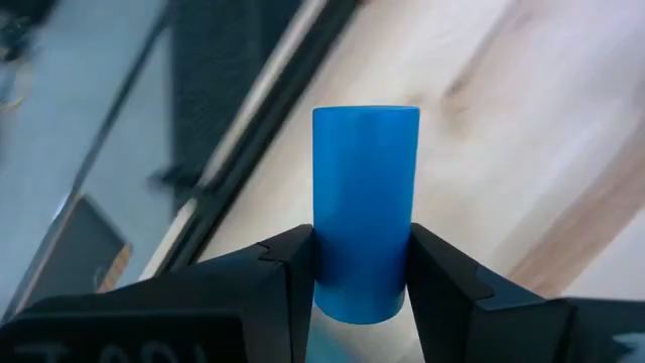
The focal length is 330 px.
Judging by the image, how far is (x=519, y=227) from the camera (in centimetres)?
20.4

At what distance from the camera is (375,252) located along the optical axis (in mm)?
89

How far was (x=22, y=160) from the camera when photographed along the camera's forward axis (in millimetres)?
1870

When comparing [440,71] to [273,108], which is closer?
[440,71]

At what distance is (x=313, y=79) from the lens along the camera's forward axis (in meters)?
0.265

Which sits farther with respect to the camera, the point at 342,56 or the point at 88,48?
the point at 88,48

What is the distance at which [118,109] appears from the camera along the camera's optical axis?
55.80 inches

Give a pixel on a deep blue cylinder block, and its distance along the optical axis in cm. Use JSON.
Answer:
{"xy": [365, 207], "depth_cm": 8.6}

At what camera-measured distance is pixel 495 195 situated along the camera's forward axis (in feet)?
0.689

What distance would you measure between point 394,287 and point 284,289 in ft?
0.132

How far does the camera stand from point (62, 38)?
166.1cm

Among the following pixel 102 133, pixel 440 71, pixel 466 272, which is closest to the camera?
pixel 466 272

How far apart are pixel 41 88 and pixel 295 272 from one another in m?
2.389

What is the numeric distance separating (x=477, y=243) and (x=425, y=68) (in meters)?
0.126

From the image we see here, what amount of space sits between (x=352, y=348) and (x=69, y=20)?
2122 millimetres

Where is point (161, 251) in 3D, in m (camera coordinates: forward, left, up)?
(0.298, 0.150, -0.061)

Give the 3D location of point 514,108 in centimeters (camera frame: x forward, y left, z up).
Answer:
(20.9, -12.2, 4.9)

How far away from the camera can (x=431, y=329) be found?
0.260ft
